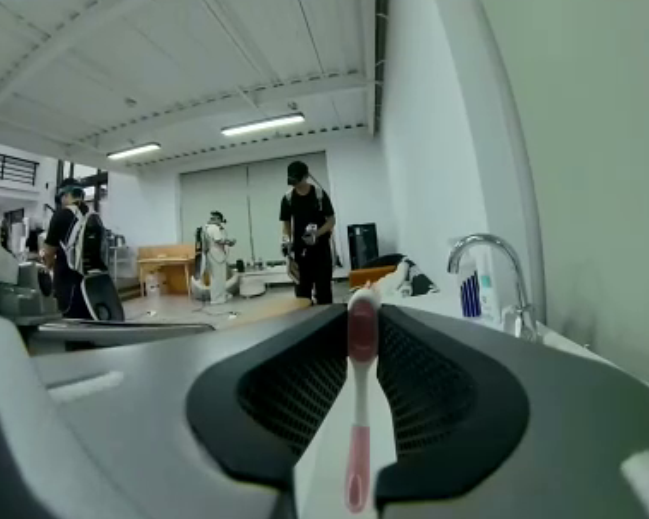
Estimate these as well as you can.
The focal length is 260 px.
Along the camera's viewing axis, point (214, 95) is 2.98 meters out.
The 3D distance between point (187, 196) and point (142, 285) comes to 2.19 meters.
The depth of point (394, 319) is 0.11 meters.
Comparing point (435, 28) with point (156, 232), the object at greater depth is point (156, 232).
Seen from the camera, point (142, 285) lies at a depth of 5.41 meters.
